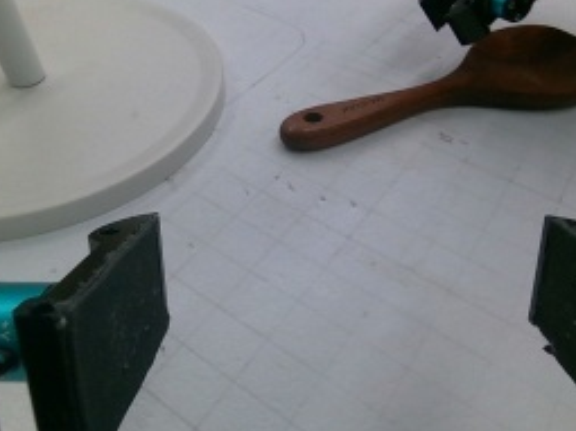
The additional distance from the camera to the spot at (290, 217), beyond the spot at (100, 348), is 14.4 centimetres.
The picture puts the spot at (147, 256) at a depth of 9.6 centimetres.
The distance from the camera to the spot at (527, 289) is 19.6 centimetres.
Measured from the camera, the spot at (405, 16) is 35.0 centimetres away.
